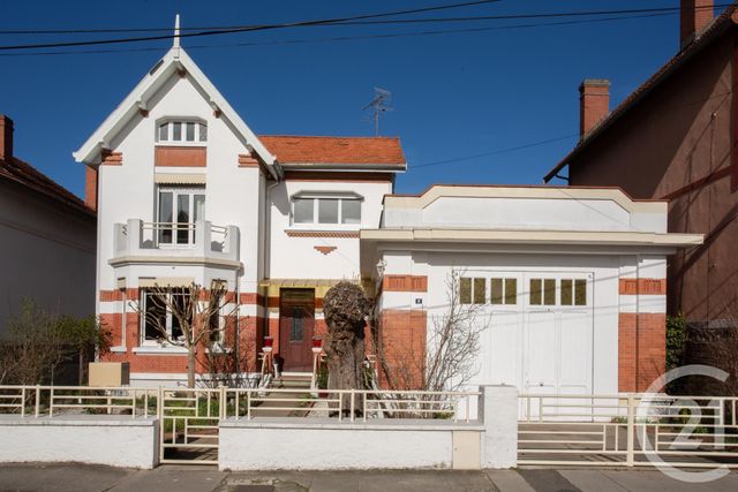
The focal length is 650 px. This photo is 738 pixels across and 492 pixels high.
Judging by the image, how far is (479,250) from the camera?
1309 cm

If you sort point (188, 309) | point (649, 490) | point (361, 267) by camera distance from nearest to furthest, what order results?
point (649, 490), point (188, 309), point (361, 267)

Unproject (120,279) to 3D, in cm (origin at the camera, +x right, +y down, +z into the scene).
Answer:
(-673, 91, 1753)

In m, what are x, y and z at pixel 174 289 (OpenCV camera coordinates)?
(-5.16, 1.16, 17.19)

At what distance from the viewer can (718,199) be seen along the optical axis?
13250 mm

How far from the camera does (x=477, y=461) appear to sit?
898 cm

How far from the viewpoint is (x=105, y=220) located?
60.3 ft

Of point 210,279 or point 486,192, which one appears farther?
point 210,279

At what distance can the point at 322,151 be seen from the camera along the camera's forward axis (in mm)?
21281

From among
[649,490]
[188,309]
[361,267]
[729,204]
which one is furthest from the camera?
[361,267]

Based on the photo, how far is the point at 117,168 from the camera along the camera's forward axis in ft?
60.6

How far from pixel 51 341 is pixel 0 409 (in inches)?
149

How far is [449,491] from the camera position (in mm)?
8047

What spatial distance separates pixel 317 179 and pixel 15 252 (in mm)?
8907

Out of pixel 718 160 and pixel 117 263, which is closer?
pixel 718 160

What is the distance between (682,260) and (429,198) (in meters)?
6.22

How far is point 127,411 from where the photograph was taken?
1092 cm

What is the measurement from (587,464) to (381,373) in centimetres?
463

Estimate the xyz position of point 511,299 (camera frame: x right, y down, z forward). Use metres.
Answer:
(2.90, 1.08, 13.18)

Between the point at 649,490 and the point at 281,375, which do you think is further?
the point at 281,375

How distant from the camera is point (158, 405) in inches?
364

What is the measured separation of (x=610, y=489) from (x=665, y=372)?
18.5 feet

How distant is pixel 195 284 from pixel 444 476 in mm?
9998
